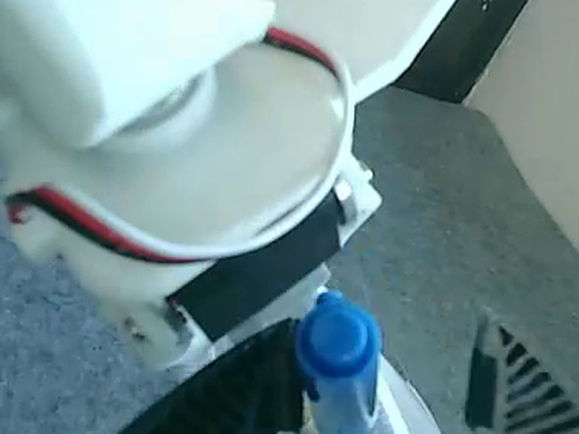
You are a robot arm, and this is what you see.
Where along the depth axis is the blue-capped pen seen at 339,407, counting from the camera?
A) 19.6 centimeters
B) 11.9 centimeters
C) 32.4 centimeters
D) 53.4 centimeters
B)
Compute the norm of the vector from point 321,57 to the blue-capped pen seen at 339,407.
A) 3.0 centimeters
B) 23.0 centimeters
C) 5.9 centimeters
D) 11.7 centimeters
C)
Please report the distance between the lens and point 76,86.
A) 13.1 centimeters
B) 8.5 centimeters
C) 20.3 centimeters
B)
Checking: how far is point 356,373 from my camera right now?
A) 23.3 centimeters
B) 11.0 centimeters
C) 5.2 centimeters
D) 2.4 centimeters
B)
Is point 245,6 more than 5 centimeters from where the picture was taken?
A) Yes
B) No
A)
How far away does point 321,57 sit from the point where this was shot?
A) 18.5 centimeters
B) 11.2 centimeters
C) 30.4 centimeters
B)
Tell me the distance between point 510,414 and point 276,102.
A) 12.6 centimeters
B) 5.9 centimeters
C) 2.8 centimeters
B)
